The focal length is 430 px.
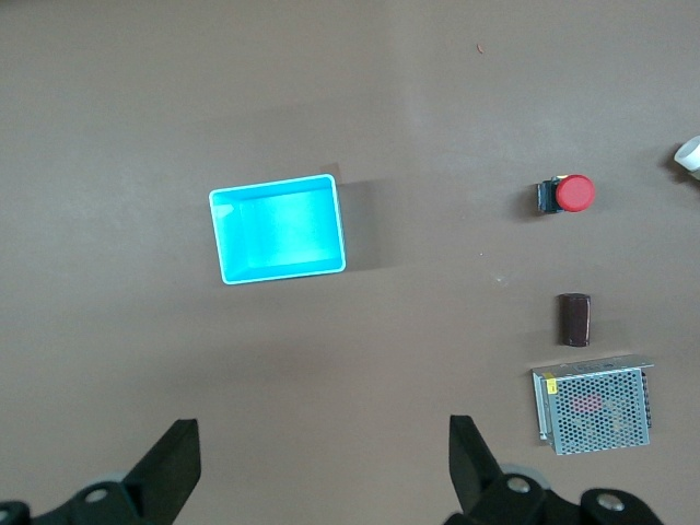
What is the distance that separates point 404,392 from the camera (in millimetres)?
564

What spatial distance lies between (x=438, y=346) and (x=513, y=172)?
9.37 inches

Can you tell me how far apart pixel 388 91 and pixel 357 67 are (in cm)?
4.9

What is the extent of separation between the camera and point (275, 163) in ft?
1.772

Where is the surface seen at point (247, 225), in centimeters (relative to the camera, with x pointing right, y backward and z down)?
(-13.8, -55.2, -5.4)

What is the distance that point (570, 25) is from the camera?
0.492m

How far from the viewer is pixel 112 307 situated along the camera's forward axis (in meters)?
0.583

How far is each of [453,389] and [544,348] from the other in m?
0.128

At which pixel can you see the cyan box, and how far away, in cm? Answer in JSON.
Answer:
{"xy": [279, 230], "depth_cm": 55.1}

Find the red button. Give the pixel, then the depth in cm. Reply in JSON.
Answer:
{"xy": [572, 196], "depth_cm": 44.4}

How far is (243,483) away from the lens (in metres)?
0.601

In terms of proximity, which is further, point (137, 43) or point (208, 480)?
point (208, 480)

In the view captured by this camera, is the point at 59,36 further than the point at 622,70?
Yes

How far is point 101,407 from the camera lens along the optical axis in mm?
604

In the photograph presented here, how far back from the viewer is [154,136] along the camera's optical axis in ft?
1.799

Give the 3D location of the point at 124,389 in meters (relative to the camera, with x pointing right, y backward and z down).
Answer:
(-0.326, -0.598, 0.174)

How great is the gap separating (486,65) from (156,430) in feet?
2.149

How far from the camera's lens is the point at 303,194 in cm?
54.2

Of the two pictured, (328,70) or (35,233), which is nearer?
(328,70)
